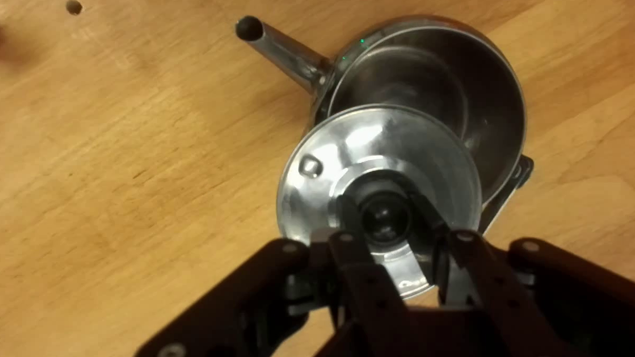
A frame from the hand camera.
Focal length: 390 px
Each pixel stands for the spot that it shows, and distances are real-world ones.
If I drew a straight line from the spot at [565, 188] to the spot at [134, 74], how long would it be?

Roughly 30.2 cm.

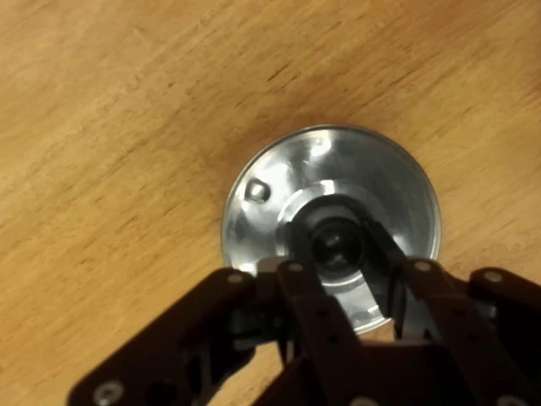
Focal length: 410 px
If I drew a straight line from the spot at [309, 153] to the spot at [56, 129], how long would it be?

Roughly 11.5 cm.

